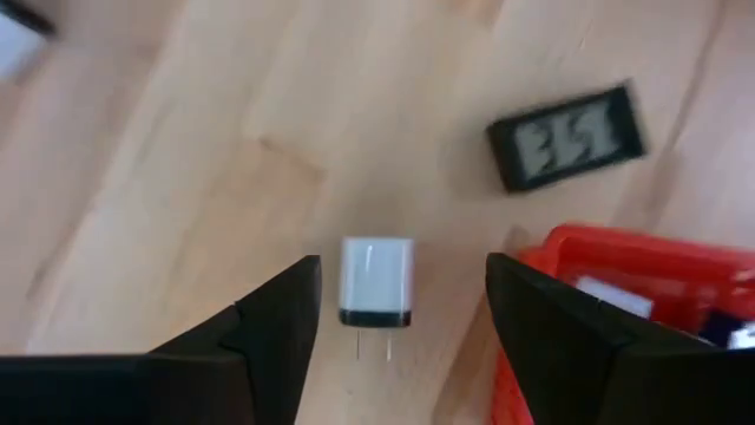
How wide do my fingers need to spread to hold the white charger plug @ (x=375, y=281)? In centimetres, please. Close to 2.9 centimetres.
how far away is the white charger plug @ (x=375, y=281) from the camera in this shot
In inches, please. Roughly 5.8 inches.
